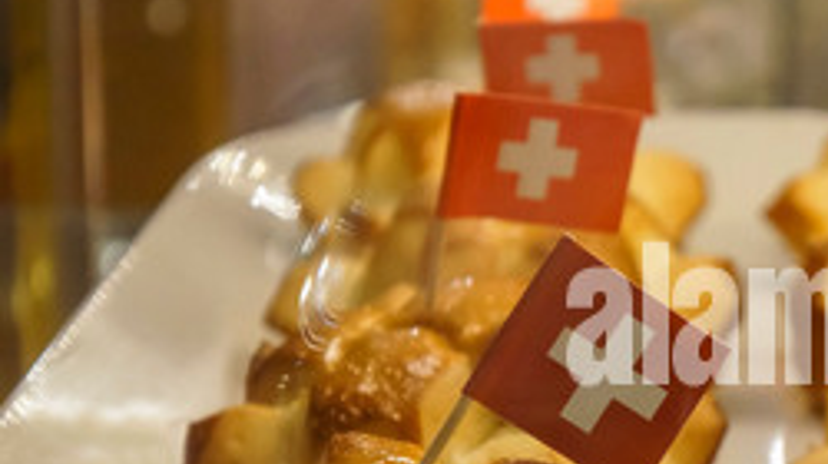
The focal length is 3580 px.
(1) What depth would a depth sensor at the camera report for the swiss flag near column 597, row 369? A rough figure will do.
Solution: Roughly 0.57 m.
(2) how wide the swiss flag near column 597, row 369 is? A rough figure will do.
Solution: Roughly 0.03 m.
